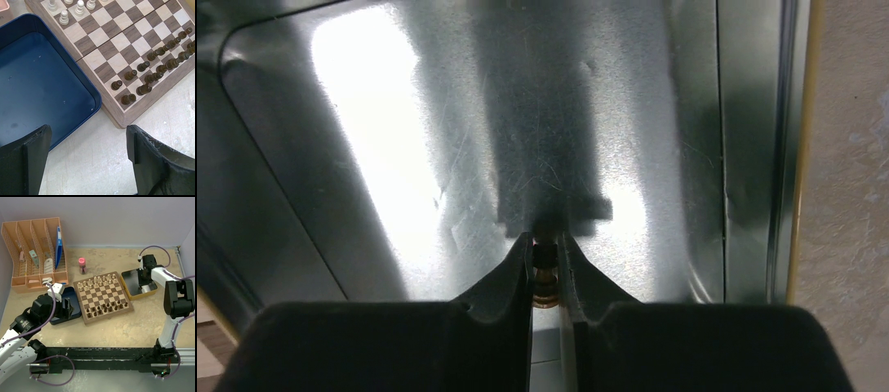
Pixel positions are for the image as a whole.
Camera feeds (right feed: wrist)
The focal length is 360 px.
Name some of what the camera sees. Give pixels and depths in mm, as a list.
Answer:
- shiny scratched metal tin (401, 147): 142 mm

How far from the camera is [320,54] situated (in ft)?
0.416

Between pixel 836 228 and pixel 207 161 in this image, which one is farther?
pixel 836 228

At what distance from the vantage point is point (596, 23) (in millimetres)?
125

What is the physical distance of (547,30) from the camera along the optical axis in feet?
0.411

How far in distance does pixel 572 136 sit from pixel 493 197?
4.3cm

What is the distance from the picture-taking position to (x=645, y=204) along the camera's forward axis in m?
0.154

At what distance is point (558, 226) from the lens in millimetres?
159

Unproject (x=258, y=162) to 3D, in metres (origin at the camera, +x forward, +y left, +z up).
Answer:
(0.138, 0.115, 0.016)

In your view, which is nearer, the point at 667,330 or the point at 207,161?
the point at 667,330

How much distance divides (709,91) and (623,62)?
3.5 cm

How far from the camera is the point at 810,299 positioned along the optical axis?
18.1cm

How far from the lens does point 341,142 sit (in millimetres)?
141

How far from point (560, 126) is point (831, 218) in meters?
0.132

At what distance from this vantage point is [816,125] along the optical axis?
5.61 inches

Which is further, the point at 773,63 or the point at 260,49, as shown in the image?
the point at 260,49

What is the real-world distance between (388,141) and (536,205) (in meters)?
0.065

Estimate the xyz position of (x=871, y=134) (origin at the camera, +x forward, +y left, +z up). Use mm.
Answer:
(144, -132, 27)
